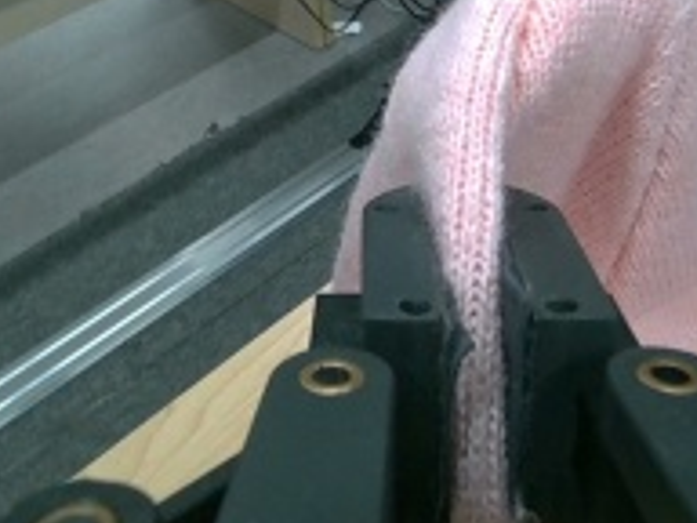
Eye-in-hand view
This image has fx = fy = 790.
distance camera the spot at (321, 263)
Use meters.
It's 1.30 meters away.
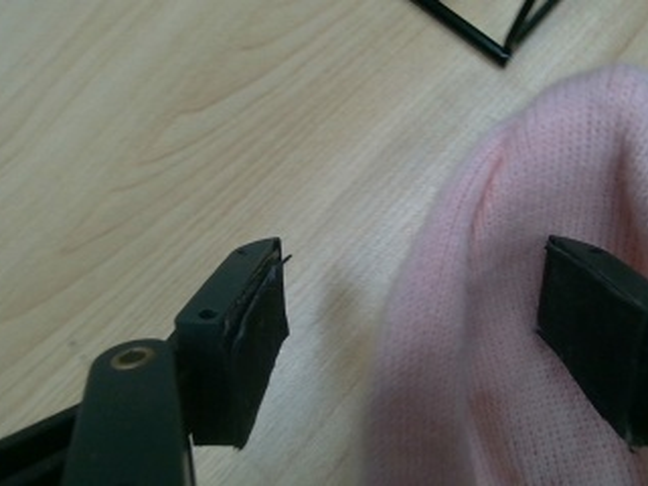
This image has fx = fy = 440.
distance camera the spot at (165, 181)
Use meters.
It's 0.15 meters away.
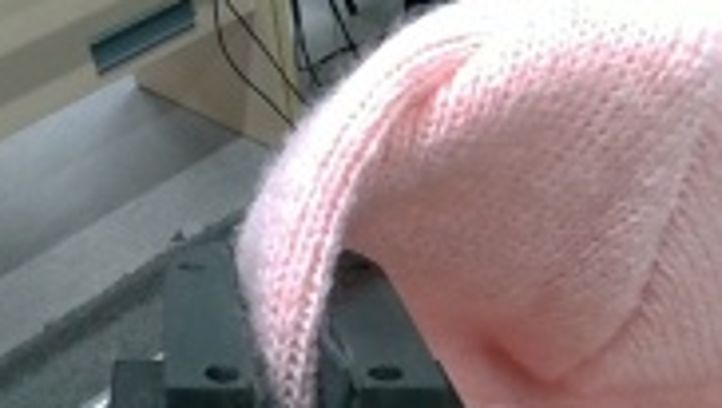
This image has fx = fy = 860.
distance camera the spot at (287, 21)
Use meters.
It's 1.65 meters away.
